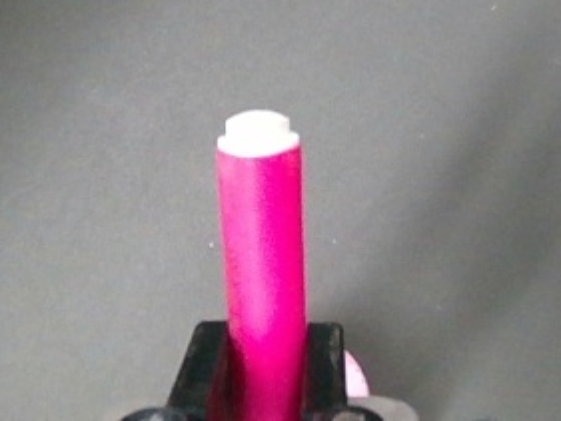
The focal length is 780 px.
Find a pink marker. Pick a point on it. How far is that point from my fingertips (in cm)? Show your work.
Where the fingertips would meet: at (271, 402), depth ≈ 16.4 cm
Pink marker: at (258, 150), depth ≈ 13.7 cm
Ahead = object depth − fingertip depth = 13.7 − 16.4 = -2.7 cm
Right of the fingertips ≈ 0.0 cm
Down from the fingertips ≈ -5.5 cm
Distance = √(ahead² + right² + down²) = √((-2.7)² + 0.0² + (-5.5)²) = 6.1 cm
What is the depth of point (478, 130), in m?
0.414
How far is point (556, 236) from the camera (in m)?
0.410
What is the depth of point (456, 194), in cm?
41.3
